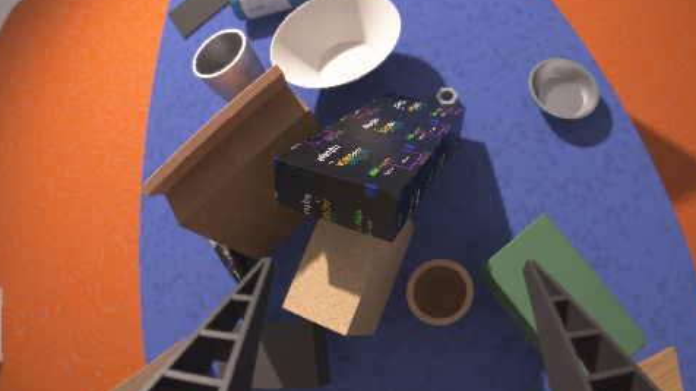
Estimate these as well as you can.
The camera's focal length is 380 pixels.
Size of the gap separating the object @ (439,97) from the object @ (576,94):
0.070m
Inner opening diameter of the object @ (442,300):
0.038m
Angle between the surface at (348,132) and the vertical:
48°
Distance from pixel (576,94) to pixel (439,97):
0.143m
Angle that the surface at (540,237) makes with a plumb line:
90°
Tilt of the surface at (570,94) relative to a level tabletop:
1°
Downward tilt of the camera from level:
64°
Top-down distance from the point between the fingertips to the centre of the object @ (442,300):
0.009m
